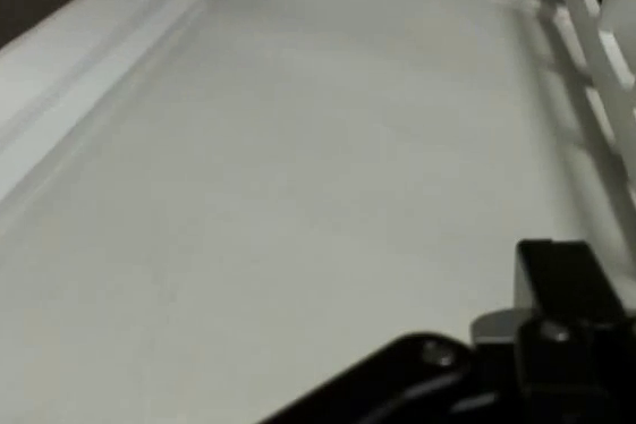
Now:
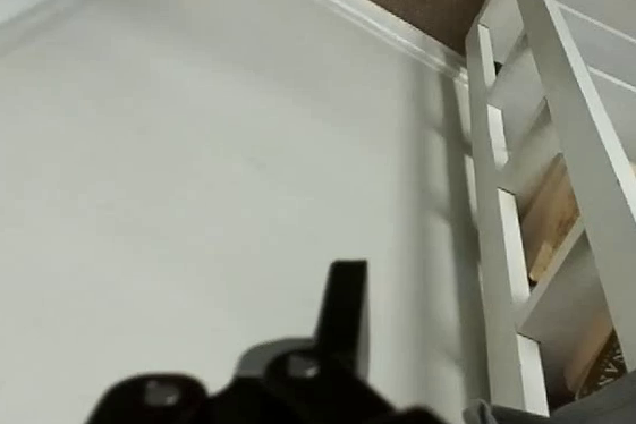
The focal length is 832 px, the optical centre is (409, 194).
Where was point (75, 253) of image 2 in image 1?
[277, 231]
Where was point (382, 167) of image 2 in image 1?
[513, 110]
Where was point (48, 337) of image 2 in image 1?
[280, 304]
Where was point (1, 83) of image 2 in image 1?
[168, 97]
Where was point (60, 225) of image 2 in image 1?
[257, 209]
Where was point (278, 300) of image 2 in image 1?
[460, 244]
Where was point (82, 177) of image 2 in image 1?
[260, 166]
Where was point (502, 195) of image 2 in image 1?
out of view
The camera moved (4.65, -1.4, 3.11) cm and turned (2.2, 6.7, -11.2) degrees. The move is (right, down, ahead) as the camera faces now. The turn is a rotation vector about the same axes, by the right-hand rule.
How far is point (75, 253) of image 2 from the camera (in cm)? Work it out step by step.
In image 1: (277, 231)
Lens distortion: small
With the camera's turn undone = (277, 231) rotated by (-2.2, -6.7, 11.2) degrees = (167, 228)
Parallax in x = 167 − 75 = 92 px
Pixels from centre = 167 − 409 = -242 px
Depth = (focal length × move right − pixels from centre × move ahead) ÷ parallax = (832 × 4.65 − (-242) × 3.11) ÷ 92 = (3868.8 − (-752.62)) ÷ 92 = 4621.42 ÷ 92 = 50.2 cm
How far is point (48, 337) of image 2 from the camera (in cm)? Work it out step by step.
In image 1: (280, 304)
Lens distortion: small
With the camera's turn undone = (280, 304) rotated by (-2.2, -6.7, 11.2) degrees = (155, 302)
Parallax in x = 155 − 48 = 107 px
Pixels from centre = 155 − 409 = -254 px
Depth = (focal length × move right − pixels from centre × move ahead) ÷ parallax = (832 × 4.65 − (-254) × 3.11) ÷ 107 = (3868.8 − (-789.94)) ÷ 107 = 4658.74 ÷ 107 = 43.5 cm
